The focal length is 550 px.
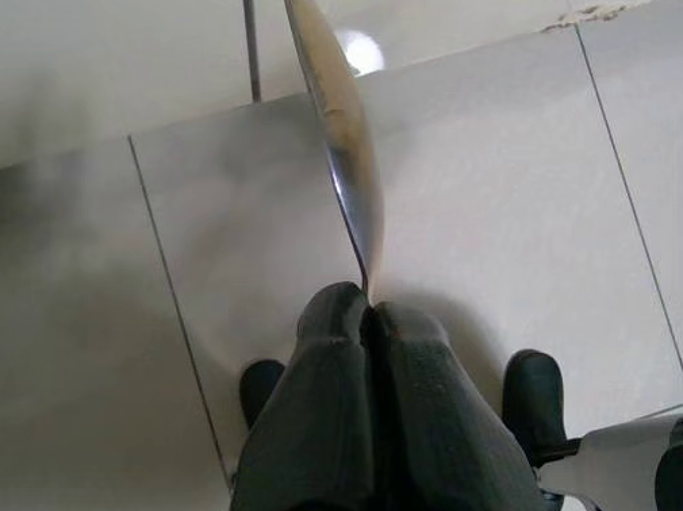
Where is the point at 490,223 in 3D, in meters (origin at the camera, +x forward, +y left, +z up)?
(0.700, -0.187, 0.040)

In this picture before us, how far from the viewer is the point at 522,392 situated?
2.196ft

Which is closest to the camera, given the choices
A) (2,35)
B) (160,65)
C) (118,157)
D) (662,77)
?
(2,35)

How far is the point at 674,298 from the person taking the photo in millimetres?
723

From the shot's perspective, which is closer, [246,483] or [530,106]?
[246,483]

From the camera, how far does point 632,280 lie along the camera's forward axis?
0.717 metres

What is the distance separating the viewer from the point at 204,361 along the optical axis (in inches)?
25.35

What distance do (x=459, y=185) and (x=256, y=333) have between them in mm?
312

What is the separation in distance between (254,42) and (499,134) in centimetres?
37.7

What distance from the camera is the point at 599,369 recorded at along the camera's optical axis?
0.705m

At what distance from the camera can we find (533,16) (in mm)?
587

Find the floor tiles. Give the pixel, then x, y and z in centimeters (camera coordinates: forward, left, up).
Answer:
[491, 177], at (70.3, -18.9, 9.8)

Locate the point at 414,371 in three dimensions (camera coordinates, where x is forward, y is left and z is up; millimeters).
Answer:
(70, -9, -15)

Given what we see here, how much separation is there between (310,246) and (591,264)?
0.363 meters

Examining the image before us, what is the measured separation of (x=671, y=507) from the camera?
364 mm

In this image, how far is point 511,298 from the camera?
2.289 ft

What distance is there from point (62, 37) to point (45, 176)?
33.2 cm

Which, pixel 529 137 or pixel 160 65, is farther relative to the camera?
pixel 529 137

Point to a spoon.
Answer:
[337, 135]
